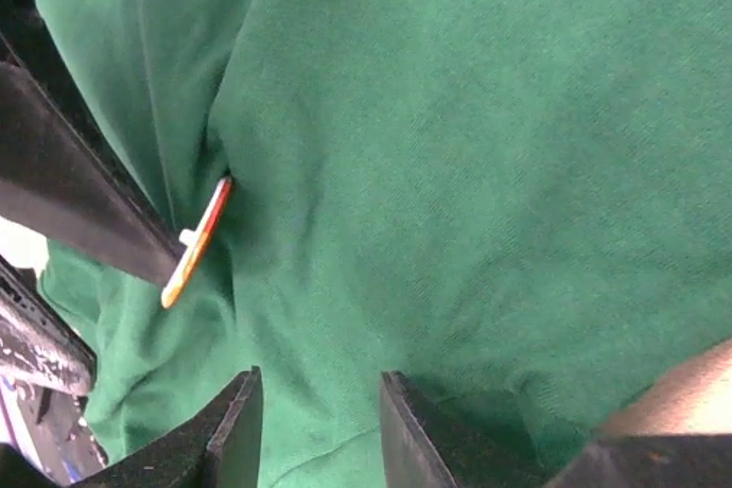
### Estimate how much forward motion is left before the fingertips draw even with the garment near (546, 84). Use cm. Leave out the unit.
1.7

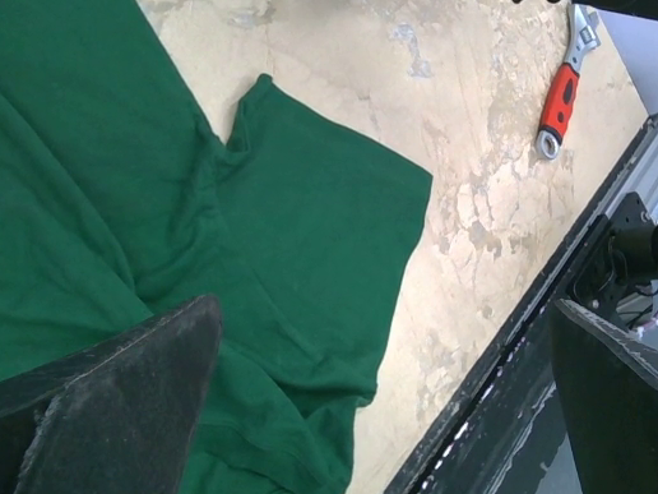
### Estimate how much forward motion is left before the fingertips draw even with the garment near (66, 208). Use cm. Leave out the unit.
13.2

